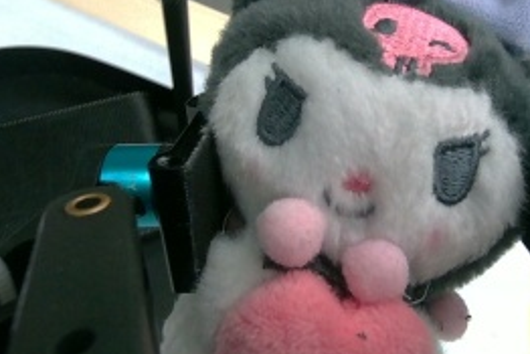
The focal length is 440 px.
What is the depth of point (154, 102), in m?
0.298
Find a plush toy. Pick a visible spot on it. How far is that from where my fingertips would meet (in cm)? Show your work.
Where the fingertips would meet: at (363, 166), depth ≈ 11.2 cm
Plush toy: at (381, 79), depth ≈ 7.7 cm
Ahead = object depth − fingertip depth = 7.7 − 11.2 = -3.5 cm
Right of the fingertips ≈ 0.0 cm
Down from the fingertips ≈ -1.7 cm
Total distance = √(ahead² + right² + down²) = √((-3.5)² + 0.0² + (-1.7)²) = 3.9 cm
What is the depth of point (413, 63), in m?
0.078
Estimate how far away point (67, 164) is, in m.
0.263
